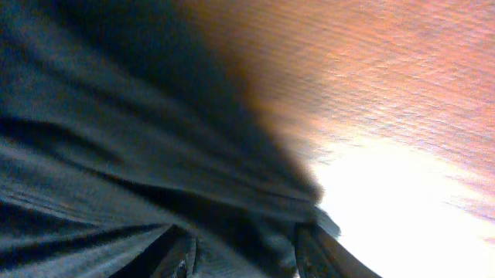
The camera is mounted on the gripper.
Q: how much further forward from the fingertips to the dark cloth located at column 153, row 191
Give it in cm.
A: The dark cloth located at column 153, row 191 lies ahead of the gripper tips, along the gripper axis, by 1.7 centimetres.
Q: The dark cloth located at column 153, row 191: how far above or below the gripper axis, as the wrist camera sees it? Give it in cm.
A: In the end effector frame, the vertical misalignment between the approach axis and the dark cloth located at column 153, row 191 is 0.5 centimetres up.
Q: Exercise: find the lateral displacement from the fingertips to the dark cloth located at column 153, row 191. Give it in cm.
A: Lining my fingers up with the dark cloth located at column 153, row 191 takes a sideways move of 4.0 centimetres to the left.
